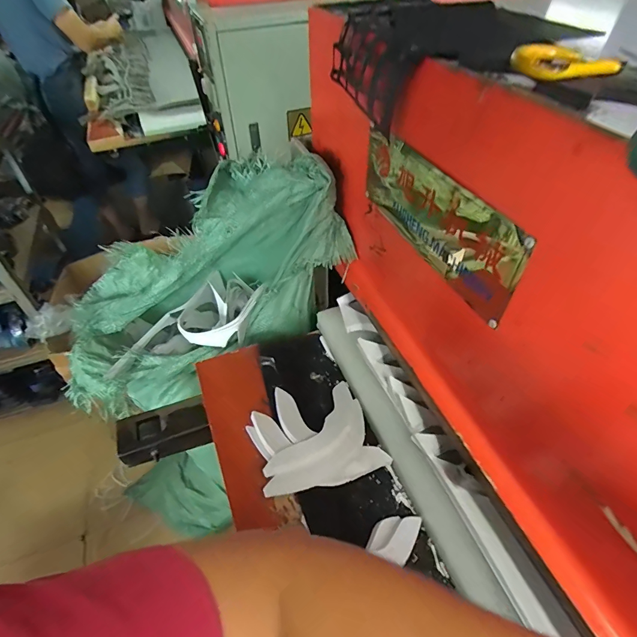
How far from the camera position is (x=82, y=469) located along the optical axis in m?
1.609

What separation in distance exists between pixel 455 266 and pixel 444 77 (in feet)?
0.556

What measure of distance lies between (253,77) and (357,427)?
837 mm

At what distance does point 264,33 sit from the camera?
867 millimetres

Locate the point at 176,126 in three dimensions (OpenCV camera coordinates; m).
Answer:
(-0.495, -0.670, 1.355)

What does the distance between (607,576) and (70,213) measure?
2.852m

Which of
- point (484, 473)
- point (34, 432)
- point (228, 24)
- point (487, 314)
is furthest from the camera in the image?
point (34, 432)

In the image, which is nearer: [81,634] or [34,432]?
[81,634]

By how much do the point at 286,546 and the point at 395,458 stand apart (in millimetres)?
298

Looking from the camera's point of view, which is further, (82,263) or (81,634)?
(82,263)

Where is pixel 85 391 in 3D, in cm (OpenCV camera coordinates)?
(-39.8, 12.5, 66.4)

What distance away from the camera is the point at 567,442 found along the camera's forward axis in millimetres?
369

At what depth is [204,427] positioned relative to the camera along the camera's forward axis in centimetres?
59.8

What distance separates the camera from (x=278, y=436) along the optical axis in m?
0.542

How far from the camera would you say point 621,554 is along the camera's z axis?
31.6 centimetres

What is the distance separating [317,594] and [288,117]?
1018mm

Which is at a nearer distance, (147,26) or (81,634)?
(81,634)

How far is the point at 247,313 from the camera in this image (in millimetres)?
671

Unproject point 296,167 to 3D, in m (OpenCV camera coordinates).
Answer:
(-0.034, -0.233, 0.597)

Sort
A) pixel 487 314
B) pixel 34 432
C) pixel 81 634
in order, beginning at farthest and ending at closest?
pixel 34 432, pixel 487 314, pixel 81 634

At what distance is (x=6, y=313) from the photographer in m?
1.286

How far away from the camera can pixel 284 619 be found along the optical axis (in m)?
0.240

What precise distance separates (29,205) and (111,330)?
108.8 cm
